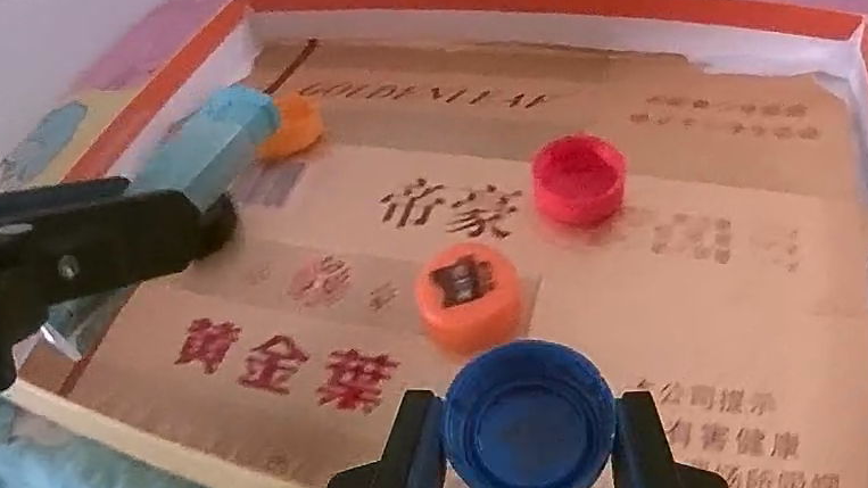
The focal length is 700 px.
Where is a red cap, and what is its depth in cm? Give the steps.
Position in the image: (580, 172)
Opposite edges: (532, 180), (625, 180)
Size in the image = 625 - 532 = 93 px
True size: about 3.0 cm
Depth = focal length * true size / size in the image = 700 * 3.0 / 93 = 22.6 cm
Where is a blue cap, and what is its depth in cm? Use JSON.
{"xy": [530, 413], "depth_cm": 12.3}
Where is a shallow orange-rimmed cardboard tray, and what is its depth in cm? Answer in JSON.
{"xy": [795, 366], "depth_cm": 18.6}
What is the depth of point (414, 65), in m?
0.307
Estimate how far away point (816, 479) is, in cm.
16.3
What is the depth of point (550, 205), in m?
0.223
